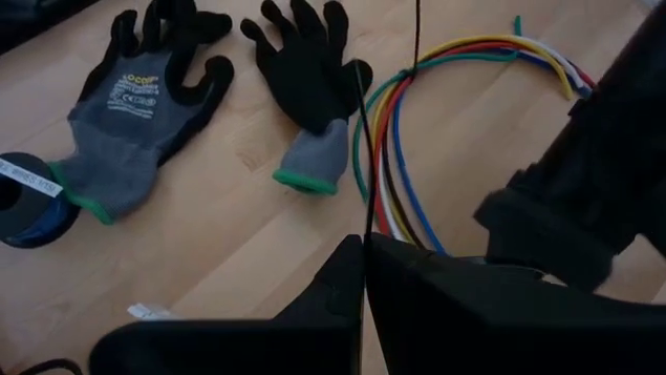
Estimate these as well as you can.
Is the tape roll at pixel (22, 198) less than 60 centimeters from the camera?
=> yes
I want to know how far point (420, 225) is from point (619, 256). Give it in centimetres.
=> 17.2 centimeters
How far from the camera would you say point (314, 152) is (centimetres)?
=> 24.9 centimeters
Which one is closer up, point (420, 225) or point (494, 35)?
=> point (420, 225)
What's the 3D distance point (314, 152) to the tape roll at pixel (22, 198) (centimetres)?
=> 21.6 centimeters
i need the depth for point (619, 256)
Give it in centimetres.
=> 28.4 centimeters
